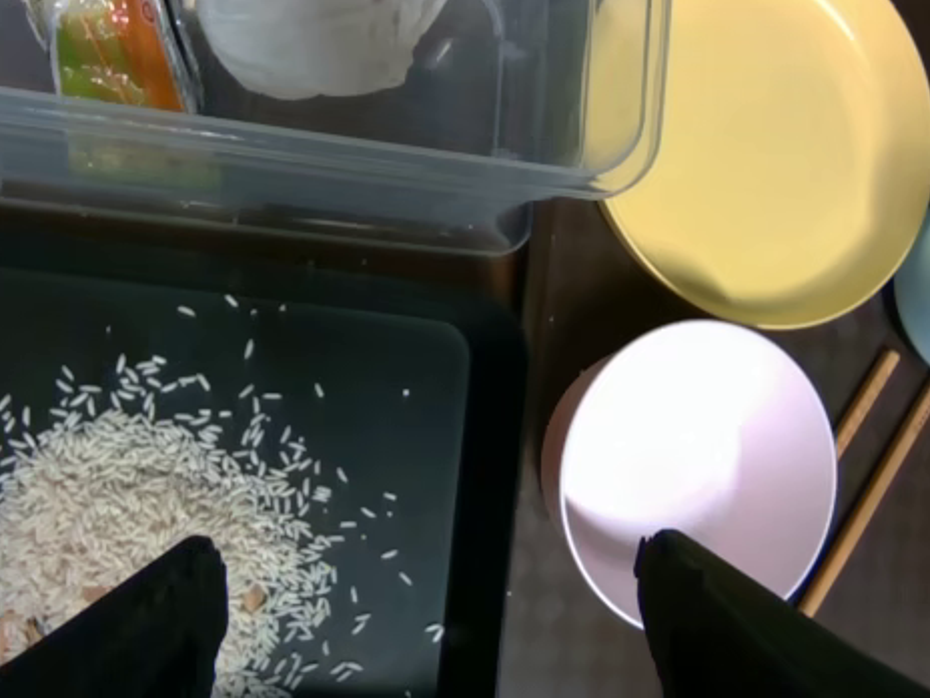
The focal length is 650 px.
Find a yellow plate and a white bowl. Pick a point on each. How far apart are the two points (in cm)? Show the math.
Yellow plate: pixel (770, 215), depth: about 30.8 cm
White bowl: pixel (698, 446), depth: about 28.9 cm
Offset across the image: about 11.5 cm
Depth offset = 30.8 - 28.9 = 1.9 cm
Total distance = sqrt(offset across the image^2 + depth offset^2) = sqrt(11.5^2 + 1.9^2) = 11.7 cm
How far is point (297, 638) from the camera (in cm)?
25.2
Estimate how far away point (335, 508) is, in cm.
25.7
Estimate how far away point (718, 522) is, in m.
0.29
